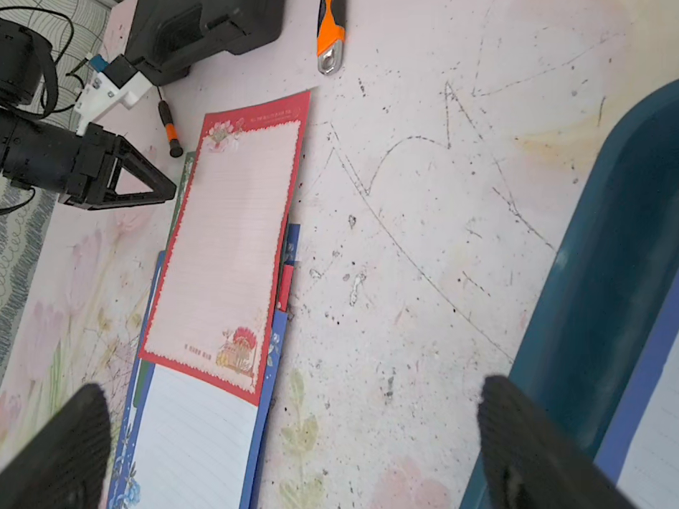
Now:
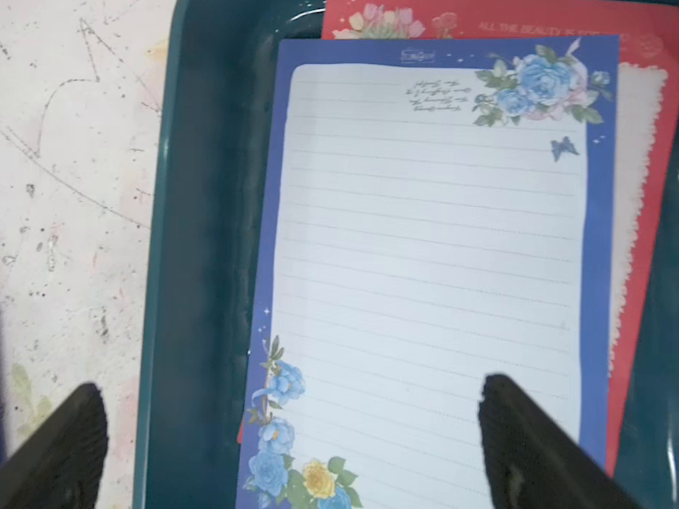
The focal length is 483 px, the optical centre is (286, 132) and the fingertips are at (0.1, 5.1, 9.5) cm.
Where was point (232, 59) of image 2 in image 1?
[644, 193]
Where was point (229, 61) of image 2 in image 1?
[641, 195]
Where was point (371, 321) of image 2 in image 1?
out of view
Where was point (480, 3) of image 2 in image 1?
out of view
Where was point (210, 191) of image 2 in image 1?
[586, 334]
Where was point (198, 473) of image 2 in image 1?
out of view
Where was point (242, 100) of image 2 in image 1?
[641, 243]
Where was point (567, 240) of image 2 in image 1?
out of view
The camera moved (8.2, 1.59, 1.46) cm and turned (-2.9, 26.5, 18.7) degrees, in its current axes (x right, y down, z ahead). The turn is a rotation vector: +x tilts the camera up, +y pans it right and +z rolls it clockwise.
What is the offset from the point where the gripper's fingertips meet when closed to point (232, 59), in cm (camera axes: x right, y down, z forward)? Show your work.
Match in image 1: (644, 193)
Lens distortion: small
With the camera's turn undone = (644, 193) rotated by (2.9, -26.5, -18.7) degrees = (371, 96)
Parallax in x = 371 − 232 = 139 px
Pixels from centre = 371 − 286 = 85 px
Depth = (focal length × move right − pixels from centre × move ahead) / parallax = (483 × 8.2 − 85 × 1.46) / 139 = (3960.6 − 124.1) / 139 = 3836.5 / 139 = 27.6 cm
Right of the camera ≈ -3.1 cm
Down from the camera ≈ -3.9 cm
Offset = (right, down, depth) − fingertips = (-3.1, -3.9, 27.6) − (0.1, 5.1, 9.5) = (-3.2, -9.0, 18.1) cm
Is that point where the fingertips would close? no
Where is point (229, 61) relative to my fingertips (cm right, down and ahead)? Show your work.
Match in image 1: (641, 195)
Lens distortion: small
With the camera's turn undone = (641, 195) rotated by (2.9, -26.5, -18.7) degrees = (370, 98)
Parallax in x = 370 − 229 = 141 px
Pixels from centre = 370 − 286 = 84 px
Depth = (focal length × move right − pixels from centre × move ahead) / parallax = (483 × 8.2 − 84 × 1.46) / 141 = (3960.6 − 122.64) / 141 = 3837.96 / 141 = 27.2 cm
Right of the camera ≈ -3.3 cm
Down from the camera ≈ -3.7 cm
Offset = (right, down, depth) − fingertips = (-3.3, -3.7, 27.2) − (0.1, 5.1, 9.5) = (-3.4, -8.8, 17.7) cm
Is that point where the fingertips would close? no
